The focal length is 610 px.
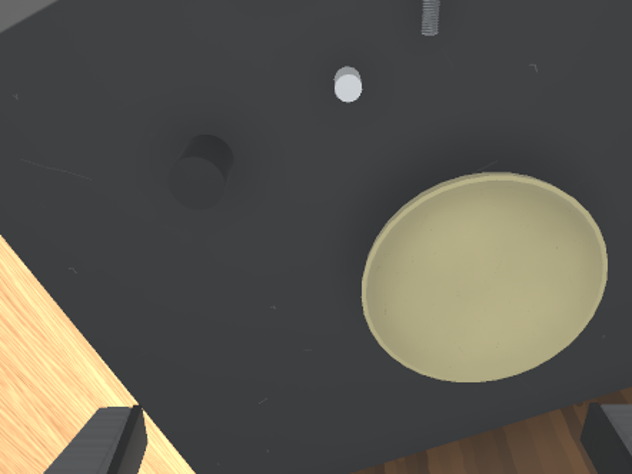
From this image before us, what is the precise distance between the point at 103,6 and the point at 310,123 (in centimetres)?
14.0

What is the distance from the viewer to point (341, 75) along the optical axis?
36.8 centimetres

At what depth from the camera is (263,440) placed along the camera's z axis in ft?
1.739

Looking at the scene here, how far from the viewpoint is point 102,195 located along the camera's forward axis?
1.392 feet

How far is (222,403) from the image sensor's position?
51.1cm

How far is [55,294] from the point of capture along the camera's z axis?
46.2 cm

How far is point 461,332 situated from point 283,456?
8.03 inches

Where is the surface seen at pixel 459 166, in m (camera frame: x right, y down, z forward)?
(0.096, -0.046, 0.411)

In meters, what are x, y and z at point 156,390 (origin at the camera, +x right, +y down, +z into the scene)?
(-0.133, 0.128, 0.505)

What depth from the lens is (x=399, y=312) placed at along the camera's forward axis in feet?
1.455

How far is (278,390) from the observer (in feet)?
1.650

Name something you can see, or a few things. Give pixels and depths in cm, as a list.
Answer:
- bowl (484, 277): 44.5 cm
- cap (348, 83): 36.7 cm

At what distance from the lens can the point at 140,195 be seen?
424 millimetres
